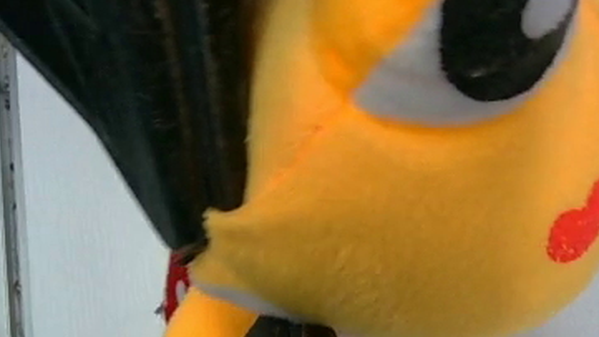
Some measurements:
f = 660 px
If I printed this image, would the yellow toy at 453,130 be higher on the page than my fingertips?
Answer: yes
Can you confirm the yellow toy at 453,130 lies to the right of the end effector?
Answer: yes
